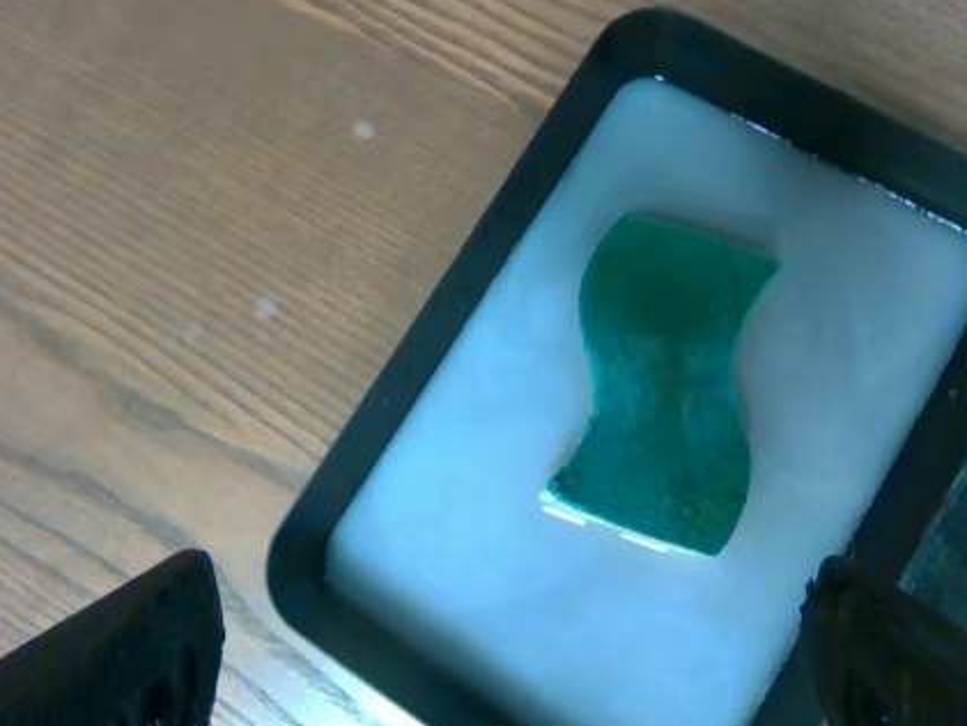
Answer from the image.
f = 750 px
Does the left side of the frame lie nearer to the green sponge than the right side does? no
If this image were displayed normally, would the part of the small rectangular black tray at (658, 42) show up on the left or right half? right
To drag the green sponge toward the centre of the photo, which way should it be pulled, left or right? left
